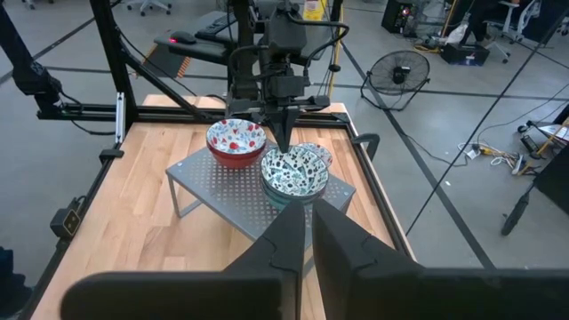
Say how far the tool tip is from the teal bowl at (295, 171). (in meters) Number only. 0.390
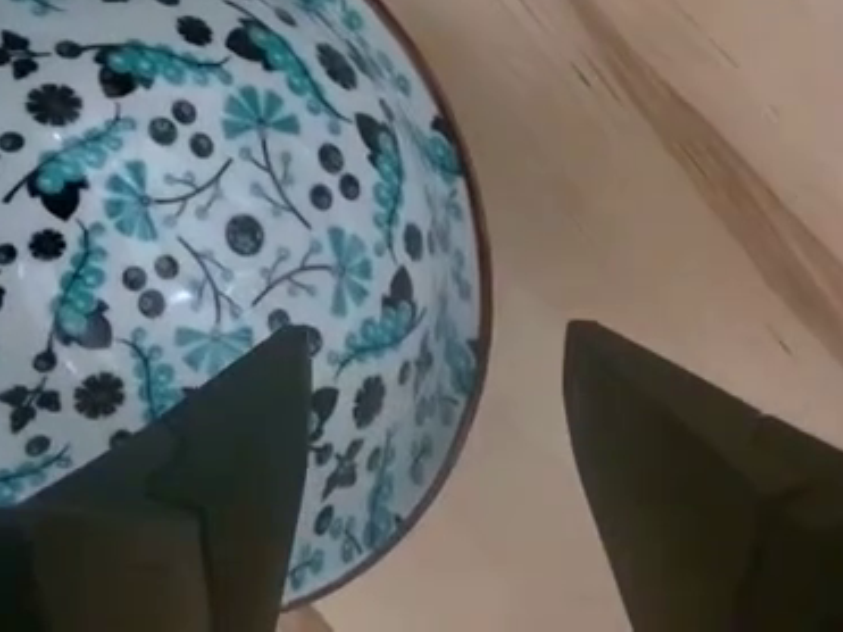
Say how far the tool tip is from the teal bowl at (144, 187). (in meters) Number only. 0.082
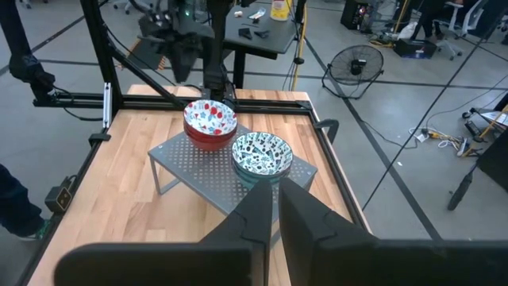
Say how far the tool tip is from the teal-patterned bowls at (262, 155). (in meters) Number only. 0.386
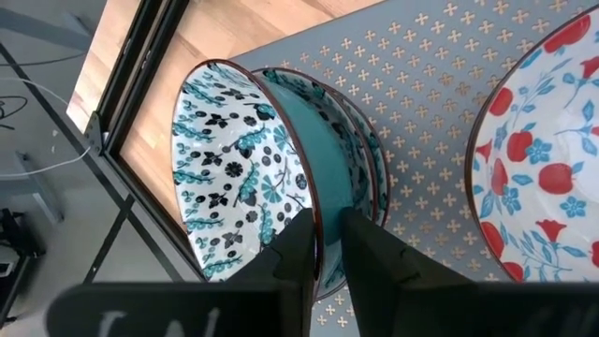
Say how far the tool tip is from the top teal bowl at (238, 160). (in meters) Number only. 0.092
